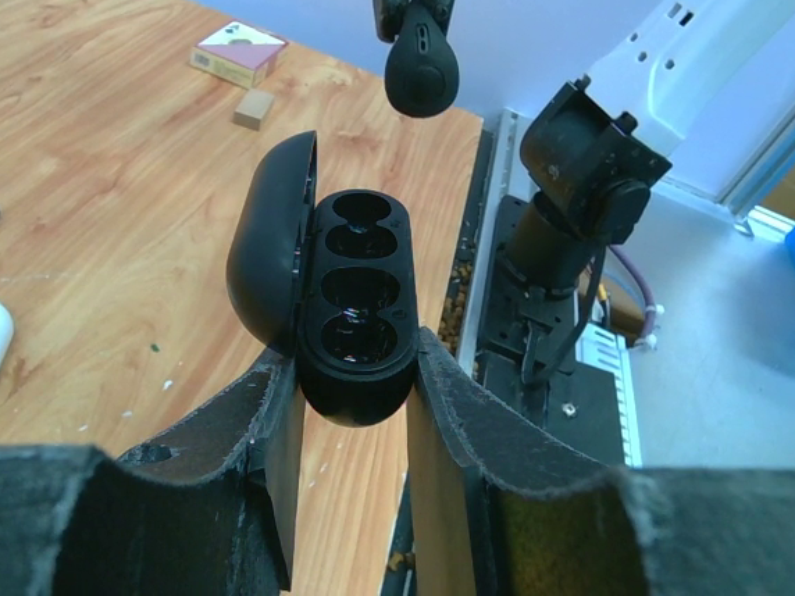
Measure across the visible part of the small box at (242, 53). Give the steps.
Real size: about 7.0 cm
Edges: (205, 38), (273, 67)
Apparent size = sqrt((273 - 205)^2 + (67 - 38)^2) = 74 px
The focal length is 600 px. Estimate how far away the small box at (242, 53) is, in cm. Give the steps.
Depth = focal length * real size / apparent size = 600 * 7.0 / 74 = 56.8 cm
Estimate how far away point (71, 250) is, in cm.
36.7
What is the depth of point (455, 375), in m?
0.110
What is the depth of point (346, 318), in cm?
11.9
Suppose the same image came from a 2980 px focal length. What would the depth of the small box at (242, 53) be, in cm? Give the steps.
Depth = focal length * real size / apparent size = 2980 * 7.0 / 74 = 281.9 cm
